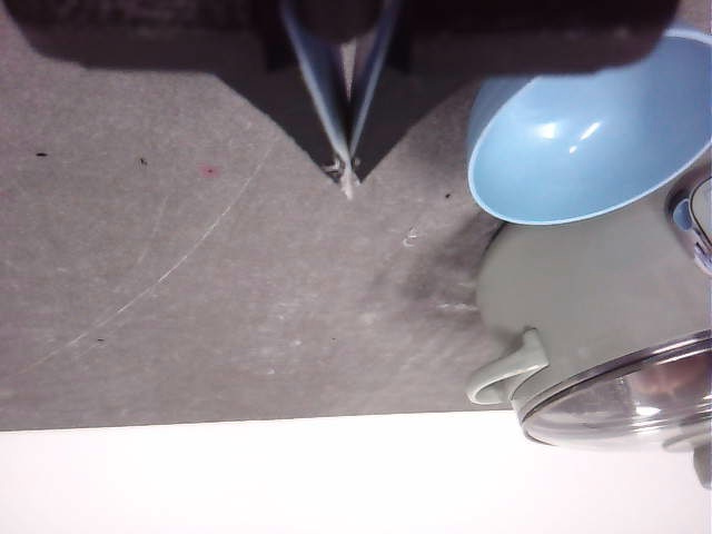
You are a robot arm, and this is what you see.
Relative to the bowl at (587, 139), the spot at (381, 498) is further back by 443 mm.
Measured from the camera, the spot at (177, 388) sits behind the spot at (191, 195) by 279 mm.
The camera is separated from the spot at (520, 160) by 285 mm.
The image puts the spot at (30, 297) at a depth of 394 mm.
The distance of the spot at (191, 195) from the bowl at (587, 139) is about 237 mm.
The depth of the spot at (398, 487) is 743 mm.
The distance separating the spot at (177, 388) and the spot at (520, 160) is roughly 477 mm.
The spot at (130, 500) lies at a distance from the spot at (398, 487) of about 368 mm.
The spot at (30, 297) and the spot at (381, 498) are 544 mm apart.
